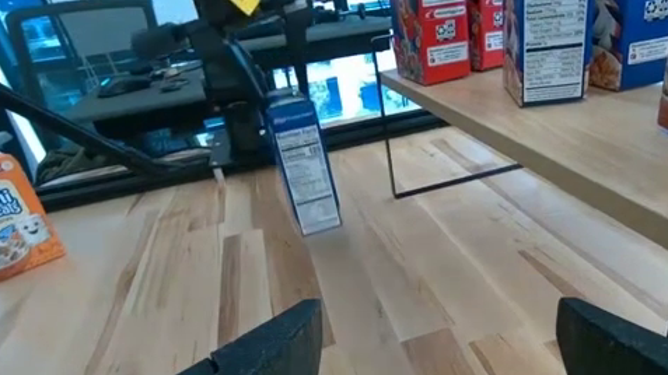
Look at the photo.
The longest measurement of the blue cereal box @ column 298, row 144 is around 12.9 cm.
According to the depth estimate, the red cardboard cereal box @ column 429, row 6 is 35.6 cm from the camera.
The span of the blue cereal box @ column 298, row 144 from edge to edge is 4.2 cm.
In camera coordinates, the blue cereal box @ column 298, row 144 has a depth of 38.9 cm.
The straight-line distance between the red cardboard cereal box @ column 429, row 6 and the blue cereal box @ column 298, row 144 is 15.4 cm.
